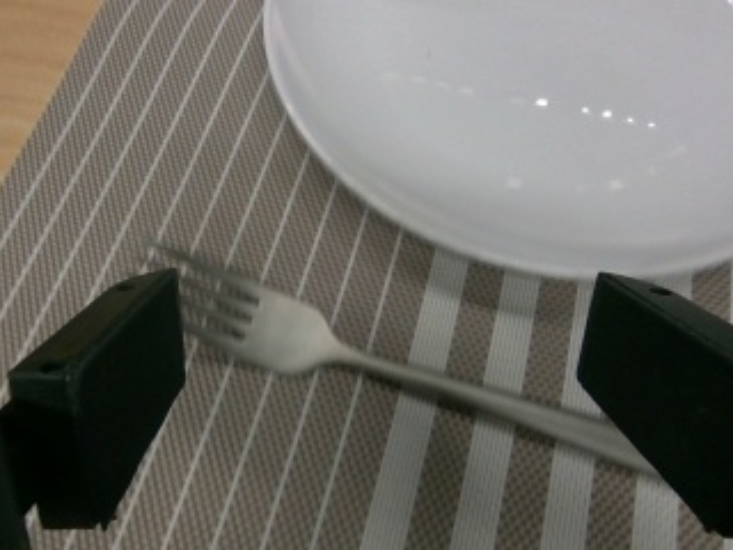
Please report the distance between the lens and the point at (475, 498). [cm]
Around 13.8 centimetres.

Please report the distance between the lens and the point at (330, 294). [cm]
Around 15.6 centimetres.

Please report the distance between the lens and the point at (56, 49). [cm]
Around 18.7 centimetres.

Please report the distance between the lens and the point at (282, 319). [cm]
Around 14.9 centimetres.

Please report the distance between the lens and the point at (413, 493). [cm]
Around 13.7 centimetres.

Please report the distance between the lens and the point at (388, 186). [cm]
Around 15.2 centimetres.

